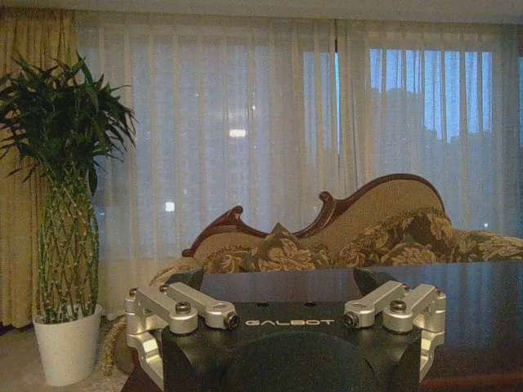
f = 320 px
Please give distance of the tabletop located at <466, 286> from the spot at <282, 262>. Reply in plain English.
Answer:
Taking depth into account, the tabletop located at <466, 286> and the spot at <282, 262> are 107 cm apart.
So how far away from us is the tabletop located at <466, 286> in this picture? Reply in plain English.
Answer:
The estimated depth of the tabletop located at <466, 286> from the camera is 63 cm.
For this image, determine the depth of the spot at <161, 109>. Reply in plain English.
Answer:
From where the picture was taken, the spot at <161, 109> is about 255 cm away.
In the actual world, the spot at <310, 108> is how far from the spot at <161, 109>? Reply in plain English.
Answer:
The segment joining the spot at <310, 108> and the spot at <161, 109> has a length of 120 cm.
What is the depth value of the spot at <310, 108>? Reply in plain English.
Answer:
The depth of the spot at <310, 108> is 267 cm.
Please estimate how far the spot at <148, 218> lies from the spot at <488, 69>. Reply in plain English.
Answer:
Measured in 3D, the distance from the spot at <148, 218> to the spot at <488, 69> is 318 cm.
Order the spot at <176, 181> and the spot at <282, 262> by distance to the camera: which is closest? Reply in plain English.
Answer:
In the depth comparison of the spot at <176, 181> and the spot at <282, 262>, the closer one is the spot at <282, 262>.
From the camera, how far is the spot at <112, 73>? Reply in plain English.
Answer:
The camera depth at the spot at <112, 73> is 248 cm.
